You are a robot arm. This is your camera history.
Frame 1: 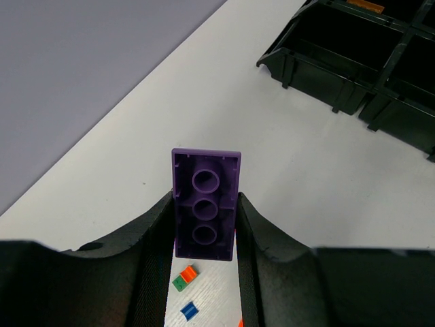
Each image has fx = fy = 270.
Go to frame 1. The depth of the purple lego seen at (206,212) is 13.2 cm.
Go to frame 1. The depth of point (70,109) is 40.1 cm.
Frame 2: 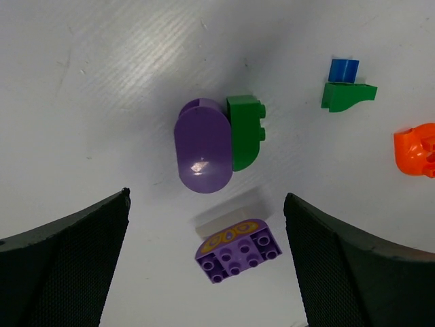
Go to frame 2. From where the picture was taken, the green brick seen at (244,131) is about 17.6 cm away.
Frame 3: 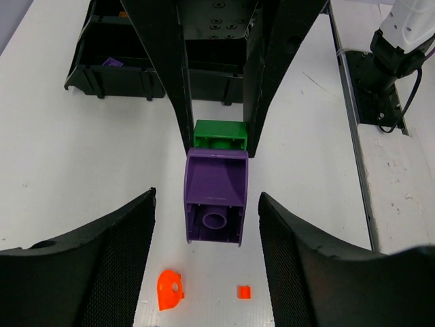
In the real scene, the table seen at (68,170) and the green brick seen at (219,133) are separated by 36.9 cm, point to point.
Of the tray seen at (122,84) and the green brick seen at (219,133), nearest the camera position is the green brick.
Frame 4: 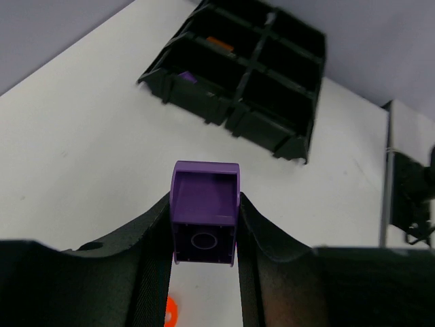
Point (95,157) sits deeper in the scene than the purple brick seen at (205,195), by 28.3 cm.
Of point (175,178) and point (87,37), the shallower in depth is point (175,178).
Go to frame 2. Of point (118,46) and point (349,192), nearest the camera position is point (118,46).
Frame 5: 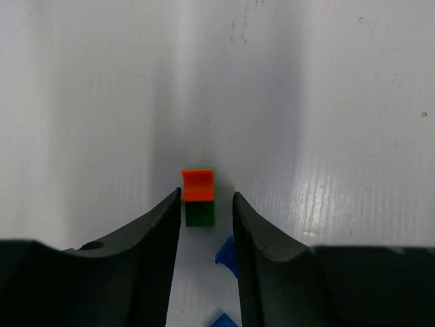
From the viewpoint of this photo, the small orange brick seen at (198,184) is 13.9 cm away.
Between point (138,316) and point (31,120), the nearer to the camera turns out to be point (138,316).
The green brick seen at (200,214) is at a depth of 14.7 cm.
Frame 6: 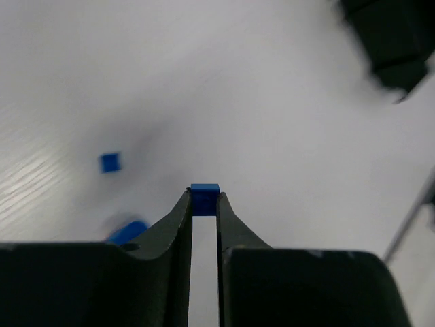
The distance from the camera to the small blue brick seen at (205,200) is 14.6 cm.
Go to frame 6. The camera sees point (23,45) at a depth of 21.6 cm.
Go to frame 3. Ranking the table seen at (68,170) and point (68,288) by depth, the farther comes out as the table seen at (68,170).
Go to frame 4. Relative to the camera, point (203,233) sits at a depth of 13.5 cm.
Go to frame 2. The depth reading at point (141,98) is 19.5 cm.
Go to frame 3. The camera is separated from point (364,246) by 42.1 cm.
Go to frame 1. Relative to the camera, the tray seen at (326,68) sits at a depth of 35.7 cm.
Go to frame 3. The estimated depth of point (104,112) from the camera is 48.2 cm.
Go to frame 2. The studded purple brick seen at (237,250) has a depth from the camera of 20.4 cm.
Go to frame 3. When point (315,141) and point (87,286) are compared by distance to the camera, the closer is point (87,286).
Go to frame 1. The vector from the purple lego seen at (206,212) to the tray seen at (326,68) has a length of 31.3 cm.
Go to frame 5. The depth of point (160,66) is 14.9 cm.
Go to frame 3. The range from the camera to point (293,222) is 10.0 cm.
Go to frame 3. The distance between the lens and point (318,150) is 49.2 cm.
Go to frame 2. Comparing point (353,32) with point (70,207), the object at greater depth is point (70,207).
